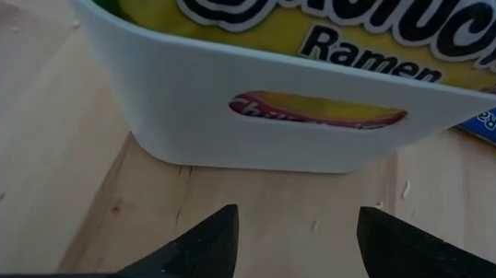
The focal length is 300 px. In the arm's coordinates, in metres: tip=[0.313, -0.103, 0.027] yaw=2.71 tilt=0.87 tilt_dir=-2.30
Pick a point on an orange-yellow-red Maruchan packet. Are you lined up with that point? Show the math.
Orange-yellow-red Maruchan packet: pixel (469, 44)
Spot straight below the gripper: (273, 240)
Gap right in the image ≈ 0.013 m
Gap up in the image ≈ 0.022 m
Image right, in the arm's axes = (cos(yaw), sin(yaw)) = (cos(2.71), sin(2.71)) = (-0.908, 0.418)
Image up, in the arm's axes = (-sin(yaw), cos(yaw)) = (-0.418, -0.908)
Move = gap right × image right + gap up × image up = 0.013 × (-0.908, 0.418) + 0.022 × (-0.418, -0.908) = (-0.021, -0.015) m
Goal = tip + move = (0.313, -0.103) + (-0.021, -0.015) = (0.292, -0.118) m
Length of the move = √((-0.021)² + (-0.015)²) = 0.026 m
Lined up (within 0.02 m)? 0.026 ≥ 0.02, so no
